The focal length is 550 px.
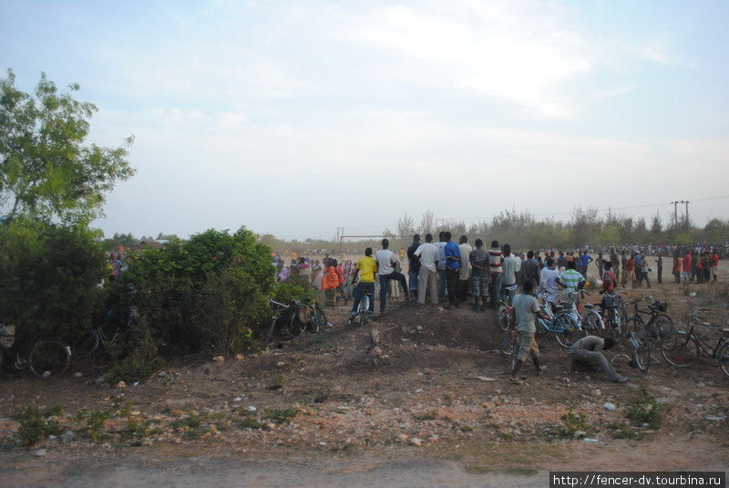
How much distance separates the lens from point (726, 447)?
621 cm

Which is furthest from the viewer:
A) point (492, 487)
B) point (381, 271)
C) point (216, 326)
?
point (381, 271)

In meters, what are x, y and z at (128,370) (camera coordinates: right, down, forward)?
(-4.13, 2.22, 9.64)

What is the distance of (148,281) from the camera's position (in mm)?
10633

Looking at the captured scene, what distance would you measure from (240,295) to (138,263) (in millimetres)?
2177

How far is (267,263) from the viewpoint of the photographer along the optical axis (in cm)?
1198

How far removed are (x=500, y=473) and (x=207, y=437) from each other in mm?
3487

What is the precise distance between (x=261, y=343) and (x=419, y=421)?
5547mm

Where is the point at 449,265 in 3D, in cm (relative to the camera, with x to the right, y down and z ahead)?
(190, 49, 1228)

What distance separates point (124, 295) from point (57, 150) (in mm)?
9223

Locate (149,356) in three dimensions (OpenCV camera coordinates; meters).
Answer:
(-3.87, 2.02, 9.91)

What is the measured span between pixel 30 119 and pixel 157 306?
11.2m

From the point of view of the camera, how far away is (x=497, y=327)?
11.8m

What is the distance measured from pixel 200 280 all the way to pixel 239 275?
922 mm

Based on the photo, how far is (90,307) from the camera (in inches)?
406

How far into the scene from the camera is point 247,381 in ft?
31.0

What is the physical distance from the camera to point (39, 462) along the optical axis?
6.05 m

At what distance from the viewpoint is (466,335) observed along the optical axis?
1143cm

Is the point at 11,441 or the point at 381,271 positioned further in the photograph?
the point at 381,271

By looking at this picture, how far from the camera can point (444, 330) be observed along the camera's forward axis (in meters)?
11.4

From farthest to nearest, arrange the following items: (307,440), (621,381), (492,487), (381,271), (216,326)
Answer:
(381,271) > (216,326) > (621,381) > (307,440) > (492,487)

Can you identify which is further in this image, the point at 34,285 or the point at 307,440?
the point at 34,285

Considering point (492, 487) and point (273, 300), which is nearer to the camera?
point (492, 487)
